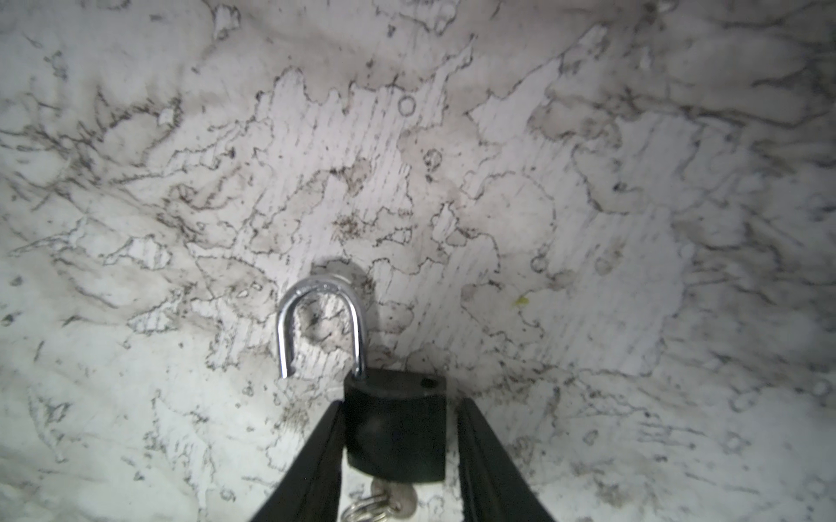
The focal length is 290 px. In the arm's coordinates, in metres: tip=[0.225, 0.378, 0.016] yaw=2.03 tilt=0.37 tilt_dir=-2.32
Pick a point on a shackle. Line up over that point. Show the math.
Shackle: at (326, 283)
Spot straight below the gripper: (402, 417)
Gap right in the picture ≈ -0.023 m
Gap up in the picture ≈ 0.041 m
Picture right, in the arm's axes = (cos(yaw), sin(yaw)) = (cos(2.03), sin(2.03)) = (-0.443, 0.896)
Picture up, in the arm's axes = (-sin(yaw), cos(yaw)) = (-0.896, -0.443)
Move = gap right × picture right + gap up × picture up = -0.023 × (-0.443, 0.896) + 0.041 × (-0.896, -0.443) = (-0.027, -0.039) m
New position = tip + move = (0.225, 0.378) + (-0.027, -0.039) = (0.198, 0.339) m
Distance to move = √((-0.027)² + (-0.039)²) = 0.047 m
Lined up to begin with (within 0.02 m)? 0.047 ≥ 0.02, so no
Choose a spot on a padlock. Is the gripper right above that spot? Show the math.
Padlock: at (396, 403)
Spot straight below the gripper: (402, 417)
Gap right in the picture ≈ 0.000 m
Gap up in the picture ≈ 0.011 m
Picture right, in the arm's axes = (cos(yaw), sin(yaw)) = (cos(2.03), sin(2.03)) = (-0.443, 0.896)
Picture up, in the arm's axes = (-sin(yaw), cos(yaw)) = (-0.896, -0.443)
Move = gap right × picture right + gap up × picture up = 0.000 × (-0.443, 0.896) + 0.011 × (-0.896, -0.443) = (-0.010, -0.005) m
New position = tip + move = (0.225, 0.378) + (-0.010, -0.005) = (0.215, 0.373) m
Distance to move = √((-0.010)² + (-0.005)²) = 0.011 m
Lined up (within 0.02 m)? 0.011 < 0.02, so yes
